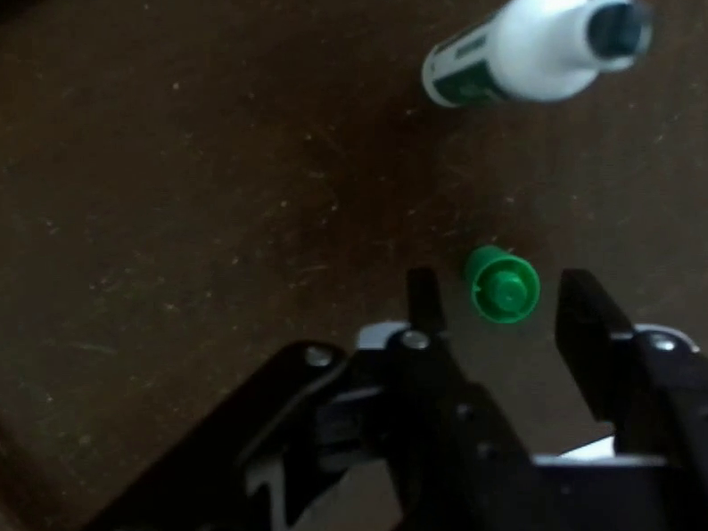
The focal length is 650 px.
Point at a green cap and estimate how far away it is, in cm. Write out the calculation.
Pixel: (503, 278)
Edges: (485, 317), (514, 256)
Size in the image = √((514 - 485)² + (317 - 256)²) = 68 px
Actual size ≈ 1.8 cm
Distance from the camera = focal length × actual size / size in the image = 650 × 1.8 / 68 = 17.2 cm
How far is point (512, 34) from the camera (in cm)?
9.7
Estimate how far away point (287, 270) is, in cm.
19.5
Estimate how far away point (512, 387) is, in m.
0.206
